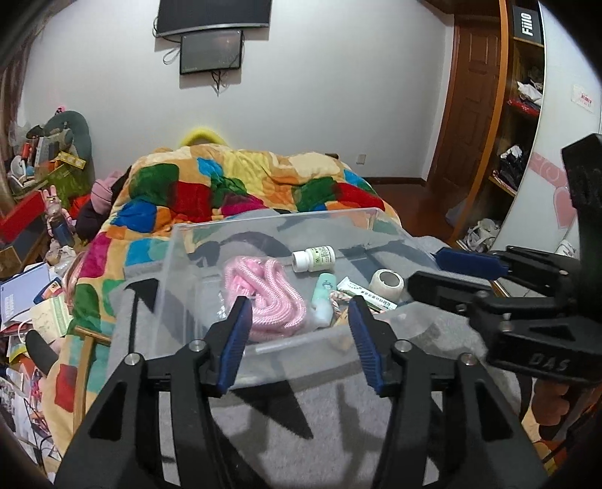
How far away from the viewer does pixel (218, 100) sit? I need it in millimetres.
Pixel (218, 100) sits about 1280 millimetres away.
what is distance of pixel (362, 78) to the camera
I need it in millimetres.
It's 1456 millimetres away.
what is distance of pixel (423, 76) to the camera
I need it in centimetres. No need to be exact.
It's about 154 centimetres away.
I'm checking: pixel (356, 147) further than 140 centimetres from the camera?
Yes.
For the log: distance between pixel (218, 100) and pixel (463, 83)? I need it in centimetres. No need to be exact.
Approximately 217 centimetres.
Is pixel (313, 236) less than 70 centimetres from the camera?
Yes.
